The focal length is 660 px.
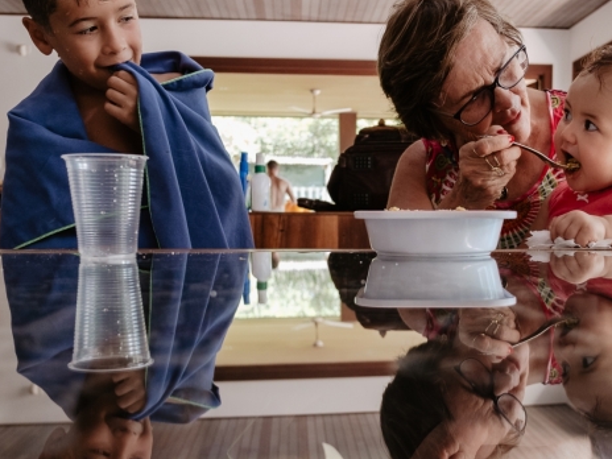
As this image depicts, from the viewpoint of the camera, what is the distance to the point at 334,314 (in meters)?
0.40

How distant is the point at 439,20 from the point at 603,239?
0.48m

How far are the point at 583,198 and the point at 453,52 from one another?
0.40 m

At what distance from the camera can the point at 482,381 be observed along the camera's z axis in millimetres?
196

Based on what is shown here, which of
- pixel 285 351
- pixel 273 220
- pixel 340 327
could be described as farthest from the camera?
pixel 273 220

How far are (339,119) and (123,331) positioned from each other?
1020 cm

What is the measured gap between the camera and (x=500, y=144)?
1.02 meters

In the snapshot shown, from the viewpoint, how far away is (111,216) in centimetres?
72

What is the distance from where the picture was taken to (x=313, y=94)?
8.76m

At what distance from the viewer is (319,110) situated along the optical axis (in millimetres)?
10048

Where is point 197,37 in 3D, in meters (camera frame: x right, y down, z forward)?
(-1.06, -1.88, 6.56)

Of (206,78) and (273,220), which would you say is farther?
(273,220)

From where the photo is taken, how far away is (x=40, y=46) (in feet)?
3.87

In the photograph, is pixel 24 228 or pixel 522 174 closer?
pixel 24 228

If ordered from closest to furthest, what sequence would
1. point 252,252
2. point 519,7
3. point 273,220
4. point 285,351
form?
point 285,351 → point 252,252 → point 273,220 → point 519,7

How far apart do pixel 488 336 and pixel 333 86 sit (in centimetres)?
802

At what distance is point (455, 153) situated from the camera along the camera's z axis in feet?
4.64

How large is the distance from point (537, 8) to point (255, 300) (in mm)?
6363

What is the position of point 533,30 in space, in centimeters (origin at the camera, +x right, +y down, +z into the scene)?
(234, -204, 664)

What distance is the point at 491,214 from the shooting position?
2.15ft

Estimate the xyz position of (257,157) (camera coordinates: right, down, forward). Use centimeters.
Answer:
(-18, -27, 249)

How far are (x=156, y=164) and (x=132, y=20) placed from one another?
9.7 inches

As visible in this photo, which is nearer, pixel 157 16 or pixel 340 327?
pixel 340 327
